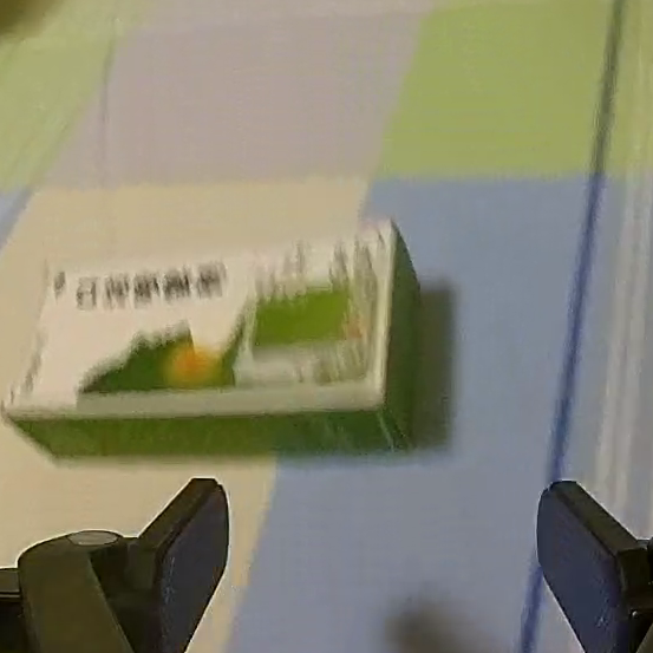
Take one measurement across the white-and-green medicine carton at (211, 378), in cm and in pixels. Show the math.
Actual span ≈ 5.7 cm
Endpoints: (208, 255), (214, 452)
Span in pixels = √((214 - 208)² + (452 - 255)²) = 197 px
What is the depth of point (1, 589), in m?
0.086
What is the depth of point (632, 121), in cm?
29.2
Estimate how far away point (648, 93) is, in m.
0.297
